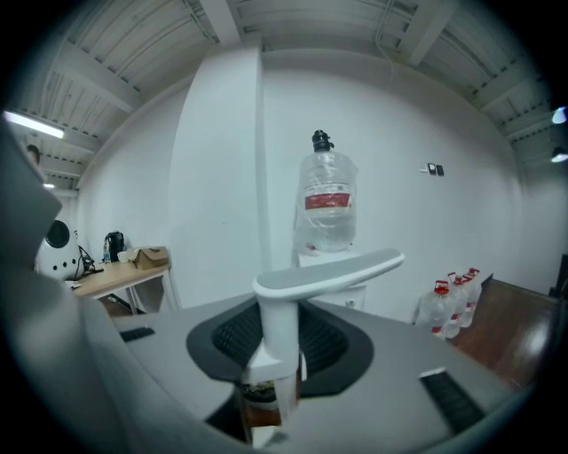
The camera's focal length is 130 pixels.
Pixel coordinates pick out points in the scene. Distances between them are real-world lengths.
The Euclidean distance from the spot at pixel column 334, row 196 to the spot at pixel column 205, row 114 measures 0.859 metres.
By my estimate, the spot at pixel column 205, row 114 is 0.595 metres from the camera.
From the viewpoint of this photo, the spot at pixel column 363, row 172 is 0.746 metres away.
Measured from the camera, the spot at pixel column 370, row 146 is 0.739 metres away.
